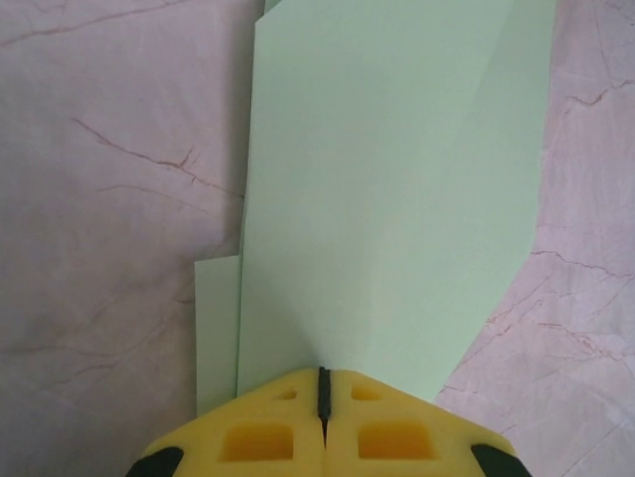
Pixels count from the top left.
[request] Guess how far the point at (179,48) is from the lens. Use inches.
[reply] about 2.7 inches
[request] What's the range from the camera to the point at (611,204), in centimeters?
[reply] about 17.3 centimeters
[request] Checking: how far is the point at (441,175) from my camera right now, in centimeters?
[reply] about 11.0 centimeters
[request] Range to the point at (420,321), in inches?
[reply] about 4.4 inches
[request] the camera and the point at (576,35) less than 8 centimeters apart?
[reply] no
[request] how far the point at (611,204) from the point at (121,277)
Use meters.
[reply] about 0.177 meters
